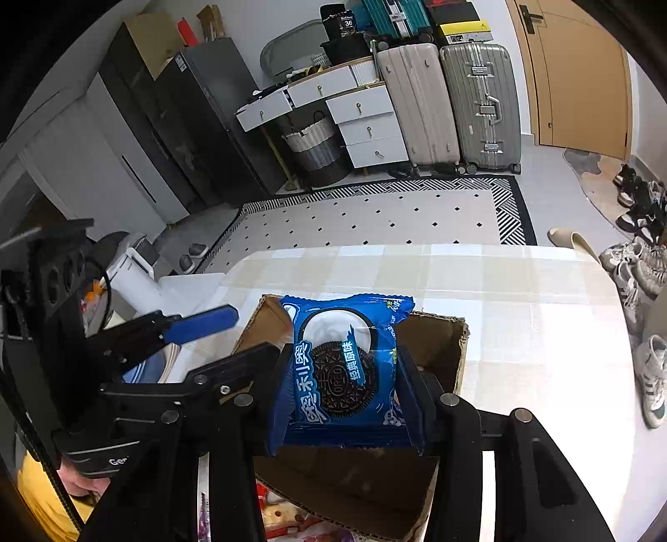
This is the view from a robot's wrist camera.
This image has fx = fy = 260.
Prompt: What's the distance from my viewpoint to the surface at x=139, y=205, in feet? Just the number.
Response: 8.0

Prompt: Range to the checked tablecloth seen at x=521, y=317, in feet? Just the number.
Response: 0.8

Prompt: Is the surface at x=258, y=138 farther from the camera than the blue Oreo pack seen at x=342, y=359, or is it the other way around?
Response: surface at x=258, y=138

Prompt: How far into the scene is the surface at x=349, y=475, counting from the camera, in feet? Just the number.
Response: 0.7

